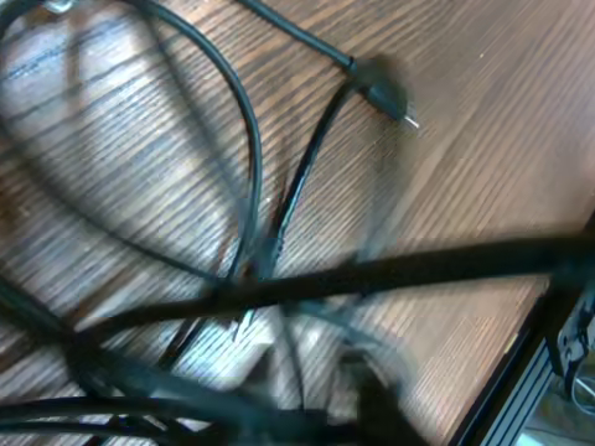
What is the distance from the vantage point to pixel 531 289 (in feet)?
1.061

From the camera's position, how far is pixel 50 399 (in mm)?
75

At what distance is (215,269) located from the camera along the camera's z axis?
15.4 centimetres

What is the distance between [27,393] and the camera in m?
0.070

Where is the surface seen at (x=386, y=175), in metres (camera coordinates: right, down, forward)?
(0.044, -0.024, 0.198)

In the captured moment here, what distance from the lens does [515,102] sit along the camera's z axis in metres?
0.254

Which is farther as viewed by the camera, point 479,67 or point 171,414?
point 479,67

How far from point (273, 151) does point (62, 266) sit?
82 mm

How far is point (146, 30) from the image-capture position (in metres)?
0.125

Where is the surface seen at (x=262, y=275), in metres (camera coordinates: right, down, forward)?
(-0.014, 0.022, 0.167)

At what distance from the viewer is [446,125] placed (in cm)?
21.8

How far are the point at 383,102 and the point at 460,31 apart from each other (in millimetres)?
68

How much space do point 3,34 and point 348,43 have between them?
0.390 feet

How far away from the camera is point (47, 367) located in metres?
0.128

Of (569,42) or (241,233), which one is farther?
(569,42)

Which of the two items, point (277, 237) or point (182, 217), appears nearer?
point (182, 217)

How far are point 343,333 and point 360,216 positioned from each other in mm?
61

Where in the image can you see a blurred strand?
(417, 266)
